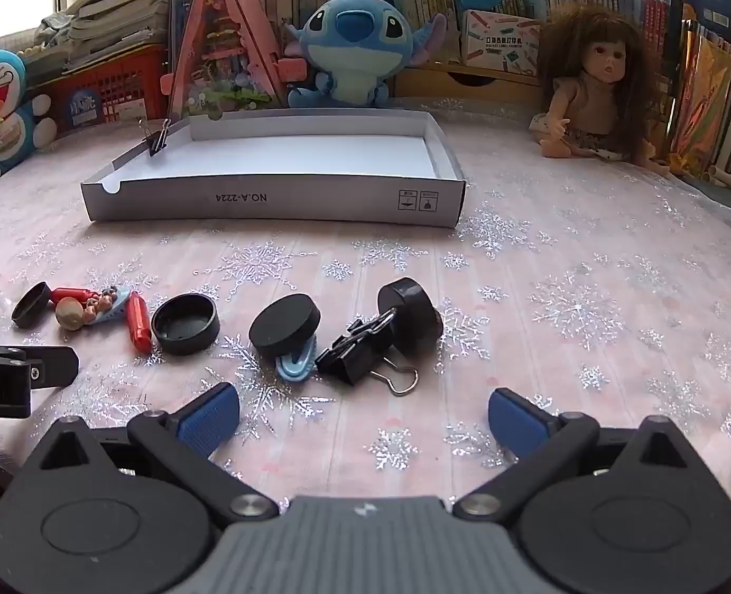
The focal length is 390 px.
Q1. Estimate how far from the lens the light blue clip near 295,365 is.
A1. 161mm

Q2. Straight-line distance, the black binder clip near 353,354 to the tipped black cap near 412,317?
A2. 28mm

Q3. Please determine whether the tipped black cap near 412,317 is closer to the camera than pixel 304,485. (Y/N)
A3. N

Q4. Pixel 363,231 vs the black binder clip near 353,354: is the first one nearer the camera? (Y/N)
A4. N

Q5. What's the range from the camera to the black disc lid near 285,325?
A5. 165mm

